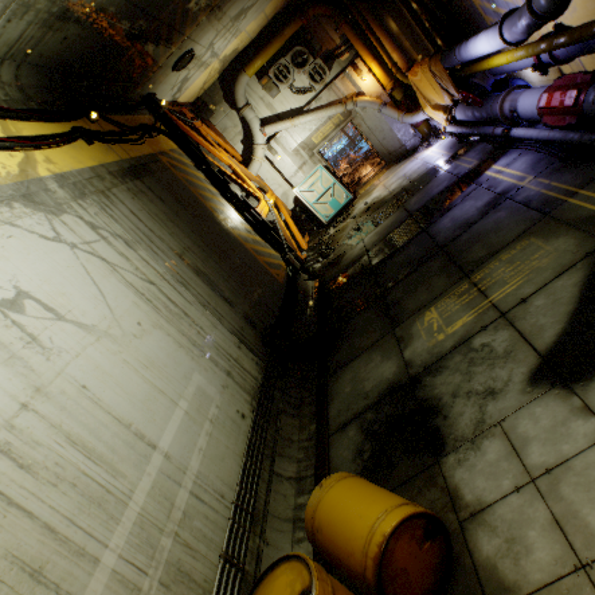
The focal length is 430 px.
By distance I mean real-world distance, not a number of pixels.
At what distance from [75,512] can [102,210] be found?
460 centimetres

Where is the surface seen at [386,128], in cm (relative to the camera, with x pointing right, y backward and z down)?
(360, -1677, -684)

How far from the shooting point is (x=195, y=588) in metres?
4.05

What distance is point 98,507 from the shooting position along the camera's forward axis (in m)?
3.84

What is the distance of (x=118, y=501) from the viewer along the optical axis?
4.01m

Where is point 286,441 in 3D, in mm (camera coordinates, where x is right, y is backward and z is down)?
(-139, -6655, 2153)

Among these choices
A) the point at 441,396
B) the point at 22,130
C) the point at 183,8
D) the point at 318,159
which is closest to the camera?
the point at 441,396

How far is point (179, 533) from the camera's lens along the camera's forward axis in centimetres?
428

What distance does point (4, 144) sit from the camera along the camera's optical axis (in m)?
5.83

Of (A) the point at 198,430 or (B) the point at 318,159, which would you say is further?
(B) the point at 318,159

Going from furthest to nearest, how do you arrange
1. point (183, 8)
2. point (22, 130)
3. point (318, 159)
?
1. point (318, 159)
2. point (183, 8)
3. point (22, 130)

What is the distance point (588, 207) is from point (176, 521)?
6.45 metres

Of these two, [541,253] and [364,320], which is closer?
[541,253]

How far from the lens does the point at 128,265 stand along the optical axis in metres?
6.41

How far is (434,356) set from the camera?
5.92 meters

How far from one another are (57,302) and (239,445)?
282 cm

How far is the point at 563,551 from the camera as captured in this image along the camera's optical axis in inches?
123

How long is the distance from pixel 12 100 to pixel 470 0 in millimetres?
10496

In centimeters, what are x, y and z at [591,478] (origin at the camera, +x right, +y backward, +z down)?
(230, -332, 140)

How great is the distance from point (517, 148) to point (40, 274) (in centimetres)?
929

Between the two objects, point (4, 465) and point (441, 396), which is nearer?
point (4, 465)

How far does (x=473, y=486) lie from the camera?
4042 mm

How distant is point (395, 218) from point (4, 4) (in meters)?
9.19
